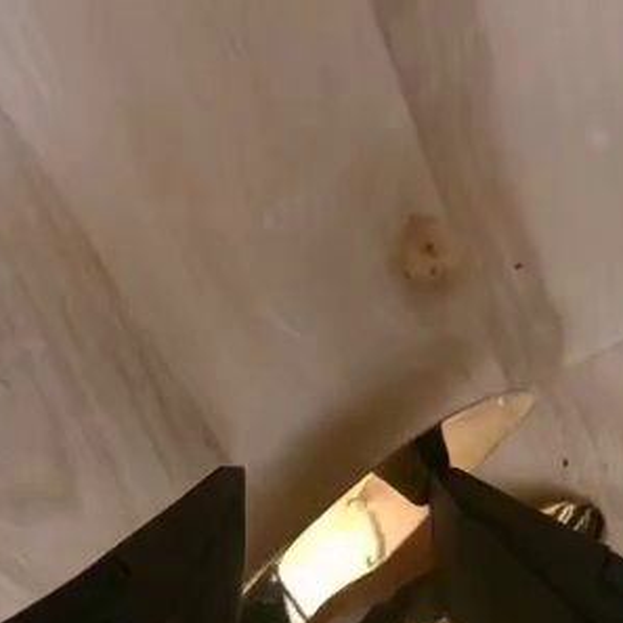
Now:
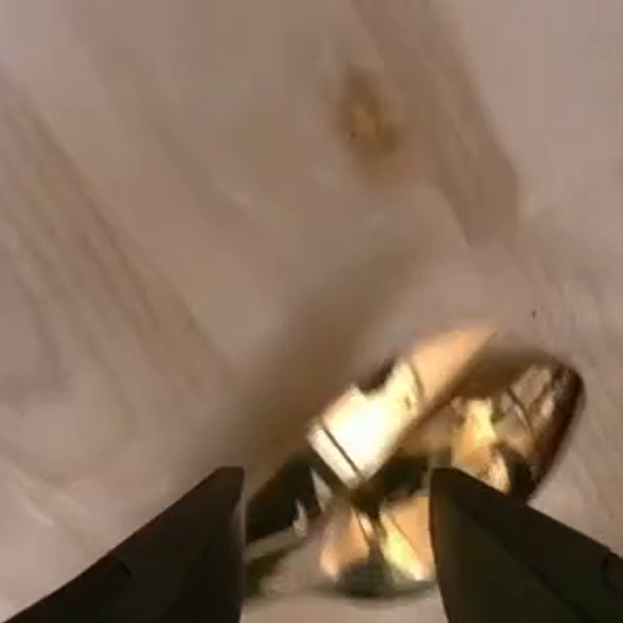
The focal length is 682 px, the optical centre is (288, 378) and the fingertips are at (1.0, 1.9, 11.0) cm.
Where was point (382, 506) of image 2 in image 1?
out of view
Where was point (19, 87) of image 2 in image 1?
[64, 193]
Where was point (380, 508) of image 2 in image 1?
out of view
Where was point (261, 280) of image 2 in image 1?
[290, 403]
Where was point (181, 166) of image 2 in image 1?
[223, 287]
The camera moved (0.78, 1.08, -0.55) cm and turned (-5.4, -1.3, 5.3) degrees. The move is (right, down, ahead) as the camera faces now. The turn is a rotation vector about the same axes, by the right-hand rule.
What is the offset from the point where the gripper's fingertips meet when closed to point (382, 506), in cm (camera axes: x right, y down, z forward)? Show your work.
Match in image 1: out of view, so can't triangulate
Depth ≈ 13.2 cm
Right of the camera = (x - centre x) · depth / focal length = (382 - 288) · 13.2 / 682 = 1.8 cm
Down from the camera = (y - centre y) · depth / focal length = (506 - 378) · 13.2 / 682 = 2.5 cm
From the fingertips = (right, down, depth) - fingertips = (1.8, 2.5, 13.2) - (1.0, 1.9, 11.0) = (0.8, 0.6, 2.2) cm
Between the fingers? no
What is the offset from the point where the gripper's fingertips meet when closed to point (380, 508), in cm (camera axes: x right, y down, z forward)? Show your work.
Match in image 1: out of view, so can't triangulate
Depth ≈ 13.2 cm
Right of the camera = (x - centre x) · depth / focal length = (380 - 288) · 13.2 / 682 = 1.8 cm
Down from the camera = (y - centre y) · depth / focal length = (508 - 378) · 13.2 / 682 = 2.5 cm
From the fingertips = (right, down, depth) - fingertips = (1.8, 2.5, 13.2) - (1.0, 1.9, 11.0) = (0.8, 0.6, 2.2) cm
Between the fingers? no
